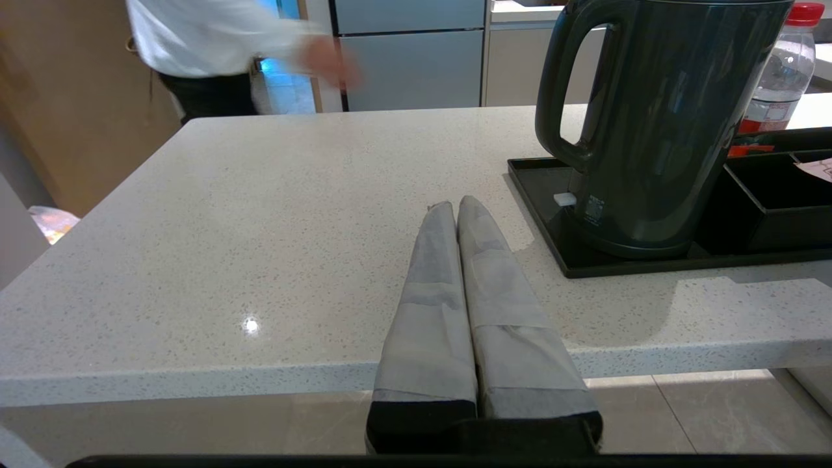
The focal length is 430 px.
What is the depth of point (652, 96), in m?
0.367
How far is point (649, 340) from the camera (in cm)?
37.2
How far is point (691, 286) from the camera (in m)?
0.426
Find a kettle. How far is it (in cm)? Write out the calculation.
Location: (656, 117)
Edges: (545, 60), (730, 139)
Size in pixels = sqrt((730 - 545)^2 + (139 - 60)^2) = 201 px
True size: about 18.2 cm
Distance from the camera = focal length * true size / size in pixels = 430 * 18.2 / 201 = 38.9 cm
